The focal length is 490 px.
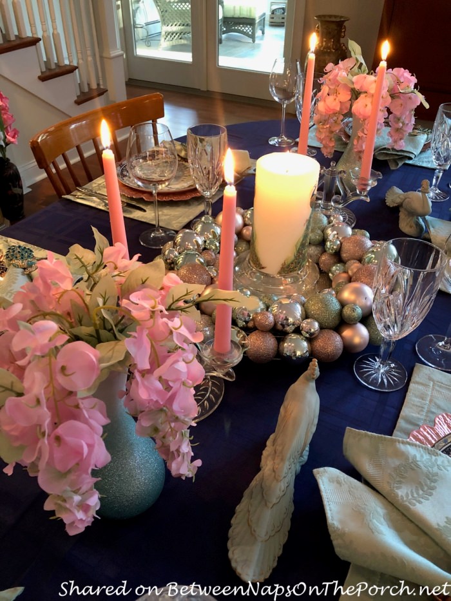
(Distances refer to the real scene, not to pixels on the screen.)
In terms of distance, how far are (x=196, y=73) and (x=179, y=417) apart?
4141mm

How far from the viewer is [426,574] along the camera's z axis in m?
0.41

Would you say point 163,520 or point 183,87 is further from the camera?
point 183,87

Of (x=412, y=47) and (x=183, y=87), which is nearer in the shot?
(x=412, y=47)

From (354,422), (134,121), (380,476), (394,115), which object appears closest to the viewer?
(380,476)

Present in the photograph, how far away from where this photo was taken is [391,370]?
684mm

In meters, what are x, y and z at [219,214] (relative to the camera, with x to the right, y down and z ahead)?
(-0.01, -0.17, 0.97)

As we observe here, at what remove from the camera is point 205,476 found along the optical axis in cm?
55

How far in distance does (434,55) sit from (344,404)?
121 inches

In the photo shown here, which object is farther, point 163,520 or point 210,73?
point 210,73

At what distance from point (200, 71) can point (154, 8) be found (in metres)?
0.60

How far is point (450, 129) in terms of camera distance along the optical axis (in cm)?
106

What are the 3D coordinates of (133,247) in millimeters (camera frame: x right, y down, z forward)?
(-175, -101, 925)

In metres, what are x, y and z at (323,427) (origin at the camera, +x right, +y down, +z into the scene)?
(0.12, 0.16, 0.60)

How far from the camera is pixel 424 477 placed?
0.49 m

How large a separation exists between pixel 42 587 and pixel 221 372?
0.27 m

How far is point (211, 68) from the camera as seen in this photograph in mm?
3959

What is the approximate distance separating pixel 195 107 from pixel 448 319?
348 centimetres

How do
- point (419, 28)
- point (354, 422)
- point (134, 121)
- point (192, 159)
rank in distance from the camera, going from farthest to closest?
point (419, 28) → point (134, 121) → point (192, 159) → point (354, 422)

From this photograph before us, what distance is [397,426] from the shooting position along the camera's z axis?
60 centimetres

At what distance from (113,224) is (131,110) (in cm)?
100

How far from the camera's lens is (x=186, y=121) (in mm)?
3564

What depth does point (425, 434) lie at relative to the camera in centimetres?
57
